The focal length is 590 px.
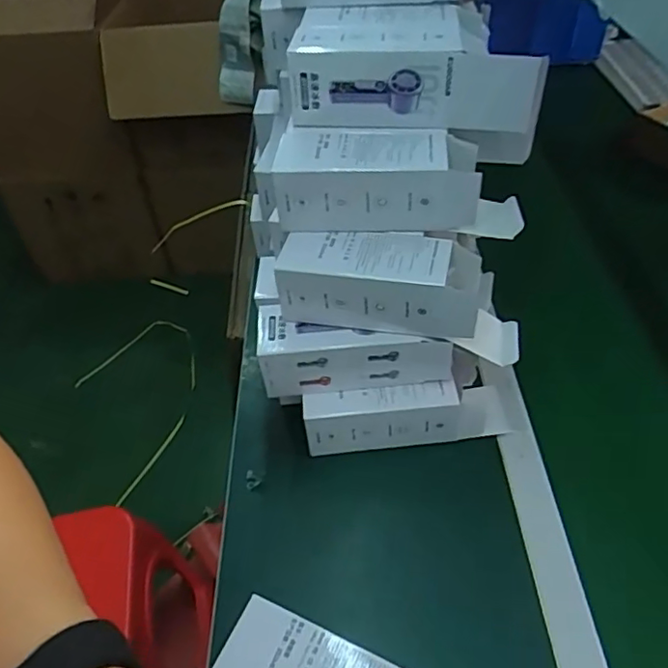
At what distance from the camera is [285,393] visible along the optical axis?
61.9 centimetres

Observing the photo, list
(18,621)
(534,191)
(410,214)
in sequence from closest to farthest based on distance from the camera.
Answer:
(18,621) → (410,214) → (534,191)

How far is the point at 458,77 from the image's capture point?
0.554 meters

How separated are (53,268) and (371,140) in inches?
69.09

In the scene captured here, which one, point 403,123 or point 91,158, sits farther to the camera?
point 91,158

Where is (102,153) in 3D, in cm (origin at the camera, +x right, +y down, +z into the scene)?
(-64.5, -50.5, 163.9)

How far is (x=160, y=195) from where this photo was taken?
206.8 centimetres

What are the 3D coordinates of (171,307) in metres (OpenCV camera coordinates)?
(-0.519, -0.085, 1.873)

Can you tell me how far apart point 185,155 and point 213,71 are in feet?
1.619

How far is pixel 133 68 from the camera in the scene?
1474 mm

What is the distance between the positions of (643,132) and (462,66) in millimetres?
554

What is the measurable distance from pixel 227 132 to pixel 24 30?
55.9 centimetres

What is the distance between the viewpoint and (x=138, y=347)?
1896 millimetres

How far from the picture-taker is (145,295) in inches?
76.44

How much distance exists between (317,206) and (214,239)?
1.156 m

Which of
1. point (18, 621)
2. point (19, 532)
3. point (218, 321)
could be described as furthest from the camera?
point (218, 321)

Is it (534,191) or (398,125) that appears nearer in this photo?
(398,125)

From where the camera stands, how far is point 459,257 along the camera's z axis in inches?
22.34

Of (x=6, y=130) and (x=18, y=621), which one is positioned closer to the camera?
(x=18, y=621)

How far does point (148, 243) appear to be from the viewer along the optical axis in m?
1.841

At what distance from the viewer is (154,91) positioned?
4.884ft

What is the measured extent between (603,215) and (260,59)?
0.854m

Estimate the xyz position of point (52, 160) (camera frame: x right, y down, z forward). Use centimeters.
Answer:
(-81.2, -50.0, 169.4)
